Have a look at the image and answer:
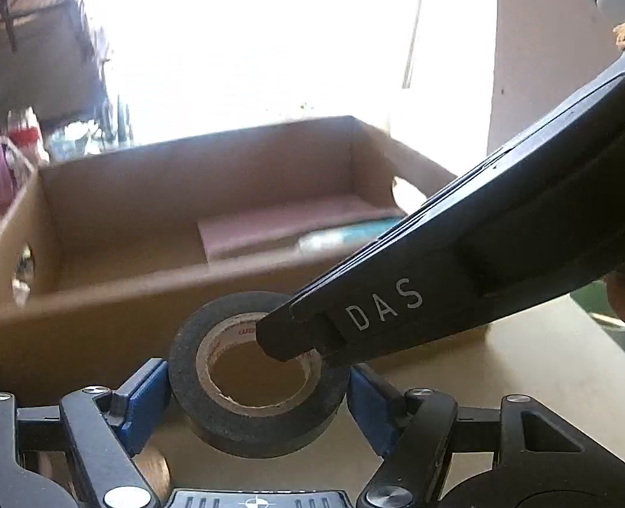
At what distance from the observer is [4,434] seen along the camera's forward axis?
0.068 metres

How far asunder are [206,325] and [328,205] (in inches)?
15.07

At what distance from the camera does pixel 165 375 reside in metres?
0.137

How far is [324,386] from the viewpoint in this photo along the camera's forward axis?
14.0 centimetres

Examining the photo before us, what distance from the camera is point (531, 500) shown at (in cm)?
5.9

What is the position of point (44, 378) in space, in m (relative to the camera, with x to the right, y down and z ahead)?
(-0.184, 0.086, 0.258)

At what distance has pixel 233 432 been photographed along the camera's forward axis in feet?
0.427

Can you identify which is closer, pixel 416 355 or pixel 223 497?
pixel 223 497

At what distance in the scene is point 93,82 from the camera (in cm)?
121.6

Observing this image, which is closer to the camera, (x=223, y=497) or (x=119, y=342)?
(x=223, y=497)

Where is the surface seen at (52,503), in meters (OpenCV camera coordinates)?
(-0.039, 0.039, 0.053)

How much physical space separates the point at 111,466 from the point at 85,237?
47.6 centimetres

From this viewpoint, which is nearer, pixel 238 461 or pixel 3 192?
pixel 238 461

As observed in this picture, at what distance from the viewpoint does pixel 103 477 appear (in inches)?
2.49

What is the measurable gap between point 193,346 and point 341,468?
16.8 cm

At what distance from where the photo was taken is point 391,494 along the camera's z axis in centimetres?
6.6

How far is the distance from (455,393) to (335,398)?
208mm
